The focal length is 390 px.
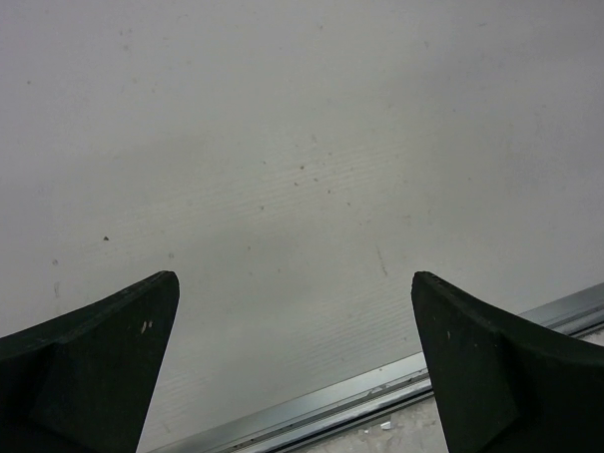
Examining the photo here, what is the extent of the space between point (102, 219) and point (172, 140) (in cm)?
8.6

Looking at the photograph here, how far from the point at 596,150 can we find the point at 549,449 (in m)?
0.405

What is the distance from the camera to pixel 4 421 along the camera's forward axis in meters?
0.066

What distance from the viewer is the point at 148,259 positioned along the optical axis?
0.320 meters

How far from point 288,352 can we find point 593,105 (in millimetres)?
376

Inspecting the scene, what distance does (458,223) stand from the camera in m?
0.349

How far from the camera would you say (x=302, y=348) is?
32.4cm

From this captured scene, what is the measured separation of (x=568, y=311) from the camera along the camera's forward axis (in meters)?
0.352

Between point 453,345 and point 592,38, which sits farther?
point 592,38

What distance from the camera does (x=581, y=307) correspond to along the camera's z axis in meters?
0.353

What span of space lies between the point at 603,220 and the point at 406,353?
0.762ft

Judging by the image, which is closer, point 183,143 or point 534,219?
point 183,143

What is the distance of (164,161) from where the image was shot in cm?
32.9

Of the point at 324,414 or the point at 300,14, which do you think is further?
the point at 300,14

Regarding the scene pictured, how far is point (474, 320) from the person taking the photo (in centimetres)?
9.3

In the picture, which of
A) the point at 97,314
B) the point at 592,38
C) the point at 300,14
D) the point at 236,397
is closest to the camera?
the point at 97,314

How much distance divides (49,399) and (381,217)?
0.968 feet

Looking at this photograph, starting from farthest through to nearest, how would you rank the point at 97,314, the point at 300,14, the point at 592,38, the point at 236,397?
the point at 592,38
the point at 300,14
the point at 236,397
the point at 97,314

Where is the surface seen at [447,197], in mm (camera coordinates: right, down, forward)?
(132, -27, 351)

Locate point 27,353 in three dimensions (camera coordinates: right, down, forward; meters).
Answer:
(-0.051, 0.024, 0.072)

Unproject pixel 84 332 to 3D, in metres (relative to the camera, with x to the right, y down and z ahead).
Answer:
(-0.050, 0.024, 0.088)

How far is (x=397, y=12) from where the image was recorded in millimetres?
365

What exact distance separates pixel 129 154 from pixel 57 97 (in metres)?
0.075
